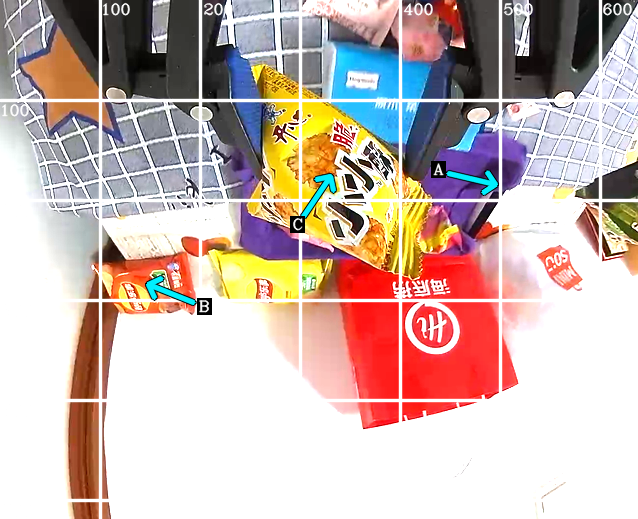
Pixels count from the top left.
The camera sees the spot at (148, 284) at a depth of 460 mm.
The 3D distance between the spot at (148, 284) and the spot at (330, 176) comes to 472 mm.
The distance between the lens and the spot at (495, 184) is 352 mm.
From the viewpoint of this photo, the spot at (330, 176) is 99 mm away.
